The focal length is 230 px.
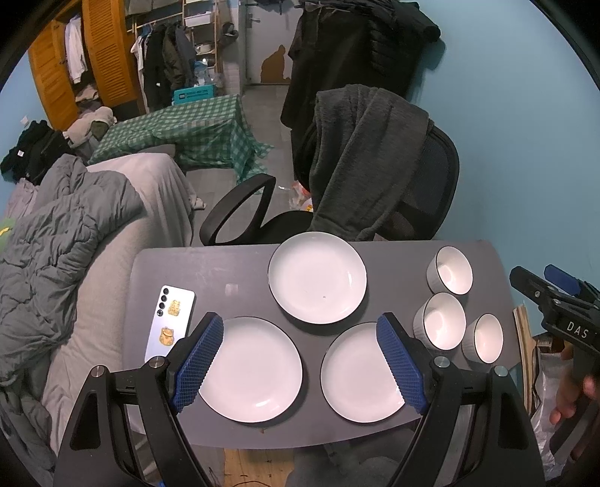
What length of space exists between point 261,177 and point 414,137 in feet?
1.356

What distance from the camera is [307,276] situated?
399 mm

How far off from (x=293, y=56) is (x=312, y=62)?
0.339 metres

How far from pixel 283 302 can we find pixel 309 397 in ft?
0.533

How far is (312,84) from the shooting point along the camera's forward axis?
77.9 cm

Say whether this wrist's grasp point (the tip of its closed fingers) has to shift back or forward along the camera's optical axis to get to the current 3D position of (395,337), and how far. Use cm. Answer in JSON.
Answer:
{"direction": "back", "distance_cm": 4.1}

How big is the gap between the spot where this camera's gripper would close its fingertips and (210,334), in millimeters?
54

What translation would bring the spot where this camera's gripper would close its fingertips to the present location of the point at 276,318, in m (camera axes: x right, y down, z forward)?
(-0.037, 0.075, 0.238)

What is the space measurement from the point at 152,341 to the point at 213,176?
128.9cm

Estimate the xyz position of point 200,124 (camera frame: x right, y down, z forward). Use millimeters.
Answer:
(-589, -769, 1133)

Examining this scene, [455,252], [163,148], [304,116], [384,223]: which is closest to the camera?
[455,252]

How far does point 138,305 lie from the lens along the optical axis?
0.341 metres

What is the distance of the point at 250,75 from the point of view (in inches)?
80.20

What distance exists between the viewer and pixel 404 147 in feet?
1.480

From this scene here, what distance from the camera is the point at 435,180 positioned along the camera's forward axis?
1.502 feet

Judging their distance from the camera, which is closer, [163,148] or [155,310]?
[155,310]

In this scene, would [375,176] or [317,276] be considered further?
[375,176]

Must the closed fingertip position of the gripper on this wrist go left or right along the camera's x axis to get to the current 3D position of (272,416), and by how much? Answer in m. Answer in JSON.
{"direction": "left", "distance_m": 0.038}

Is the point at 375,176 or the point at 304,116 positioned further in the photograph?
the point at 304,116

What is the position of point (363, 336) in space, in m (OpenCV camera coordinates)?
(0.106, 0.137, 0.349)

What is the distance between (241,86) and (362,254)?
2386 mm

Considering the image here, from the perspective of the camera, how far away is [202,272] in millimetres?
392

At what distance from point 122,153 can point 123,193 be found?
76.3cm

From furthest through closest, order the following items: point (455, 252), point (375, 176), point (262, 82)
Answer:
point (262, 82)
point (375, 176)
point (455, 252)

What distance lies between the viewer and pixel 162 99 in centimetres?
131.1

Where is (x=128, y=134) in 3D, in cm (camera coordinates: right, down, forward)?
(-117.2, -81.8, 109.7)

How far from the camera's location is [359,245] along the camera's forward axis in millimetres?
451
